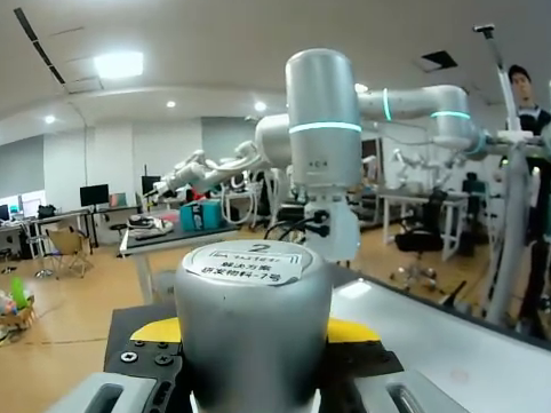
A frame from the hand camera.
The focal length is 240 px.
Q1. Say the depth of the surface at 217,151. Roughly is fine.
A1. 4.9 m.

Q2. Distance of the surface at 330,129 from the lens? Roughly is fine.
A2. 0.3 m.

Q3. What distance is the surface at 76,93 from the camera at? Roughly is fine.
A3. 2.4 m.

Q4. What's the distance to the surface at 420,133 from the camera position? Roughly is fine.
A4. 4.3 m.

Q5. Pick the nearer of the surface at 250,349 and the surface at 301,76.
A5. The surface at 250,349.

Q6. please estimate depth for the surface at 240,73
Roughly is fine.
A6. 3.2 m.

